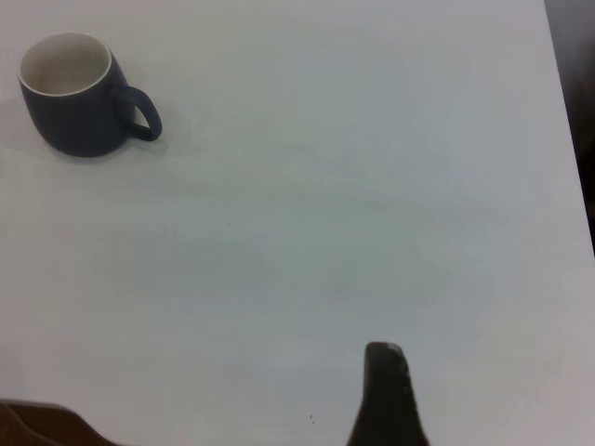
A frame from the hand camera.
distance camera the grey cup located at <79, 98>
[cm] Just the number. 48.1
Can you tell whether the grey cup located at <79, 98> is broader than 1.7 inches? Yes.
